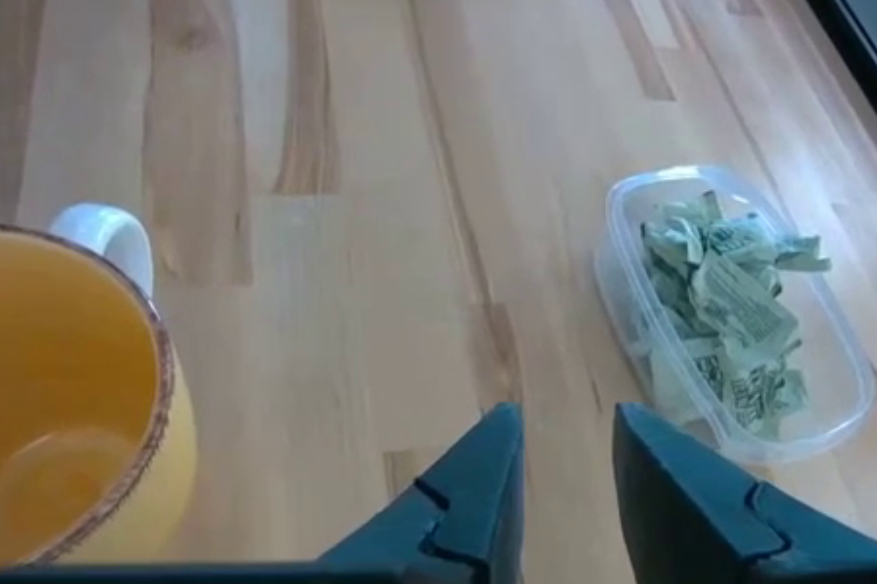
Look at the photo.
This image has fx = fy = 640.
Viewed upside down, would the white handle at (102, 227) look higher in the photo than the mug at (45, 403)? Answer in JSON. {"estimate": "no"}
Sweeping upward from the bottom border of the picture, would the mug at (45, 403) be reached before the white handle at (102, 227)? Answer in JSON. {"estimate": "yes"}
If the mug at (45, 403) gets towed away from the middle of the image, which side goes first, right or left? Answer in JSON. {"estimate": "left"}
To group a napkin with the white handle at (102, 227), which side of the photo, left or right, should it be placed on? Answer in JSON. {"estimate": "left"}
